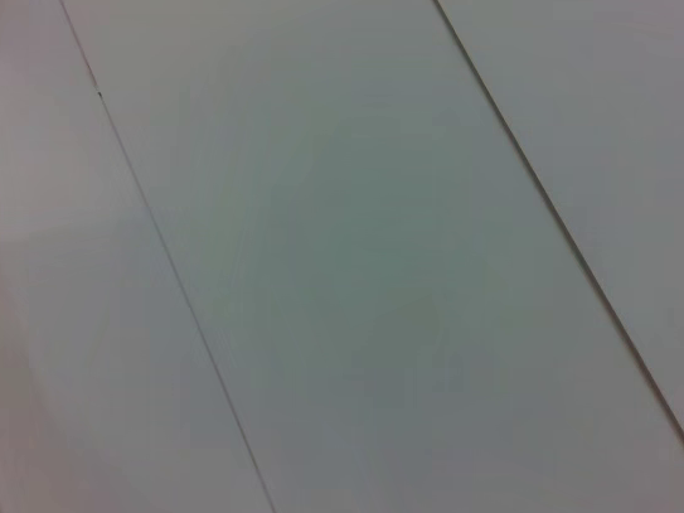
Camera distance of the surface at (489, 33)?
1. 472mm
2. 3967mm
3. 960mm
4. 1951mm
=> 1. 472mm
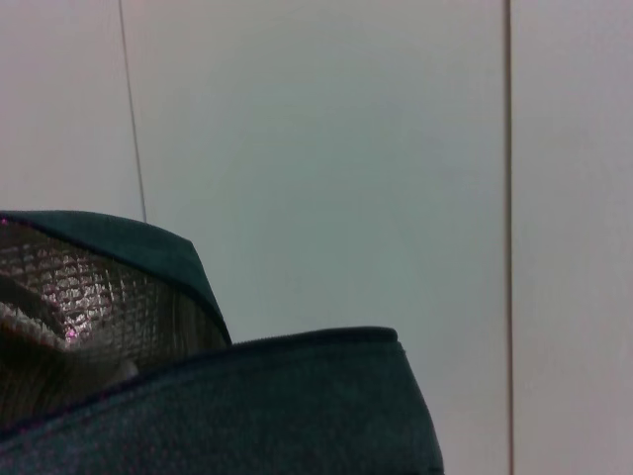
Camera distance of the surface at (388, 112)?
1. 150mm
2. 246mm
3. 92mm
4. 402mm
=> 4. 402mm
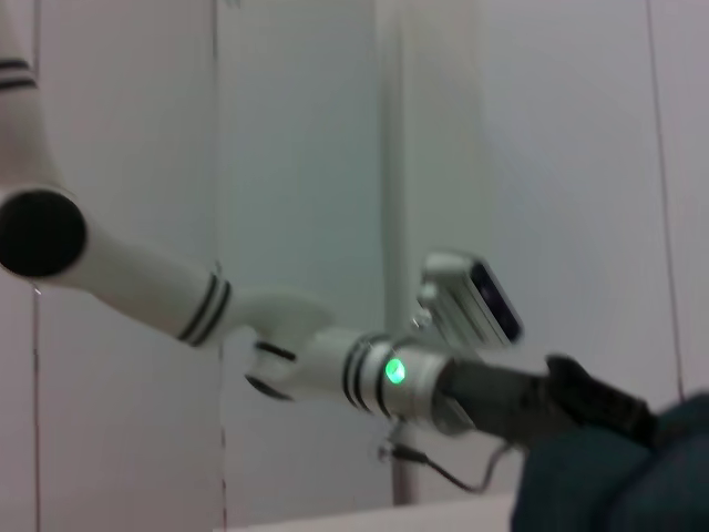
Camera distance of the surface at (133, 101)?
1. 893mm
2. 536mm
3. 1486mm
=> 3. 1486mm
